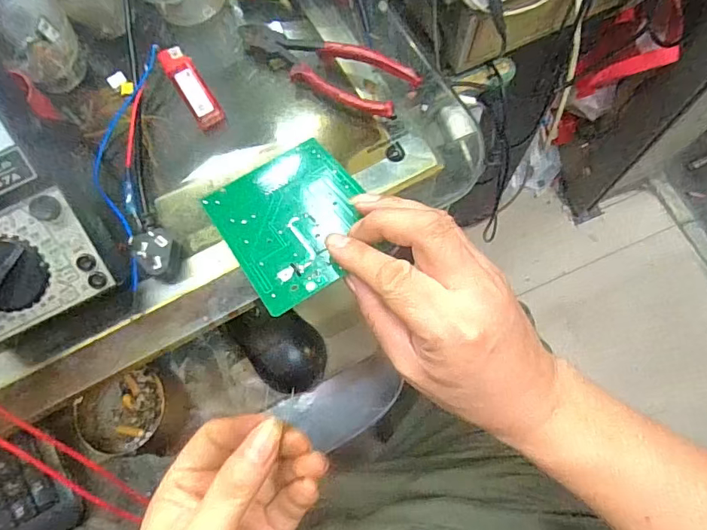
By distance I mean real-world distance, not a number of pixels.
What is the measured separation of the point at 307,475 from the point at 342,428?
0.657ft

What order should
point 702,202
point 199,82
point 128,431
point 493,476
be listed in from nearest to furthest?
point 199,82 → point 128,431 → point 493,476 → point 702,202

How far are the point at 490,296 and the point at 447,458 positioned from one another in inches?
12.22

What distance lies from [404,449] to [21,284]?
38.5 cm

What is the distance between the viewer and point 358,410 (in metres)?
0.45

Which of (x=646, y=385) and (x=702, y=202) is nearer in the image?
(x=646, y=385)

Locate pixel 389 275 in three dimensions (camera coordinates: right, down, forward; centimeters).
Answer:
(1.9, 0.6, 25.2)

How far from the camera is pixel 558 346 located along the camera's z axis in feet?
3.90

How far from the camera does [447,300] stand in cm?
24.7

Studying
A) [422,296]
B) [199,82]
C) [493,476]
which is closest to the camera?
[422,296]

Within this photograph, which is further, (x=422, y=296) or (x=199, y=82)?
(x=199, y=82)

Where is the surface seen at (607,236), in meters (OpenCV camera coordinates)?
(0.664, -0.074, 1.260)

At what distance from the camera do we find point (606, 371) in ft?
3.89

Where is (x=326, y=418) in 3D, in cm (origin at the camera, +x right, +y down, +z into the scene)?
(-2.5, 14.1, 44.2)

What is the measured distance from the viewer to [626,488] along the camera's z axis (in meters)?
0.28

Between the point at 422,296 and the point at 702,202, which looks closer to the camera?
the point at 422,296

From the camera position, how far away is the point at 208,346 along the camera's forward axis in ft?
1.49

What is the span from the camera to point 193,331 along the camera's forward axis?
0.34 m

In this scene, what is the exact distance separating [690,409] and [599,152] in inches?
25.74

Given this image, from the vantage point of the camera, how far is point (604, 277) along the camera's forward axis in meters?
1.23

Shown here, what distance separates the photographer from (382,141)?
0.38m

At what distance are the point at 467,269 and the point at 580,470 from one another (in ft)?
0.47

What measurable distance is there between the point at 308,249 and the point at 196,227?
0.11 meters
